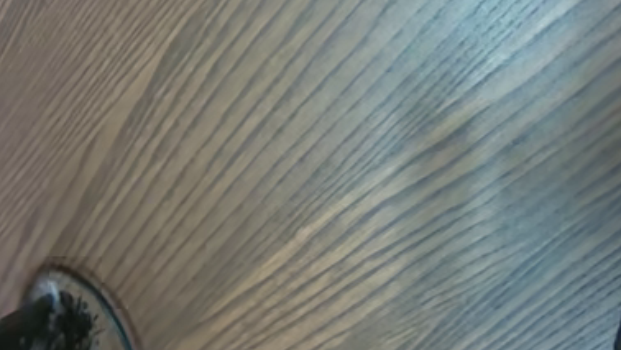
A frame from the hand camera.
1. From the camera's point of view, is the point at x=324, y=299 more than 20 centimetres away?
yes
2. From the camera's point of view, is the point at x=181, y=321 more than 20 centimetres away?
yes
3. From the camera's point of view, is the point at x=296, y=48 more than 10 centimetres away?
yes
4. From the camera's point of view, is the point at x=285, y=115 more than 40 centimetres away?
no
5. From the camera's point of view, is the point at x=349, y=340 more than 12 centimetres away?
yes
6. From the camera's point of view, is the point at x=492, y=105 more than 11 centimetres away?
yes
